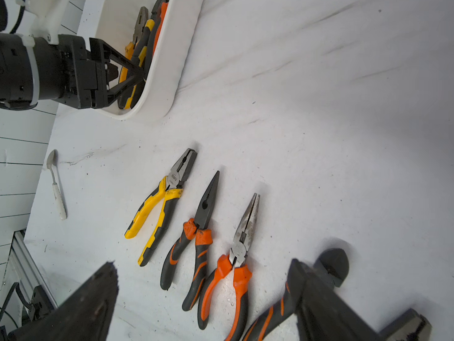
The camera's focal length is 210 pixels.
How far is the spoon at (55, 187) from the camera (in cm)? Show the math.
True span ≈ 16.3 cm
Edge pixels: (50, 152), (60, 218)
Span in the image = √((60 − 50)² + (218 − 152)²) = 67 px
Distance from the camera = focal length × true span ÷ span in the image = 210 × 16.3 ÷ 67 = 51.1 cm
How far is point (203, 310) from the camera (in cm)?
23.8
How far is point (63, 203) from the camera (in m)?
0.467
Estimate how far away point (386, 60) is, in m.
0.184
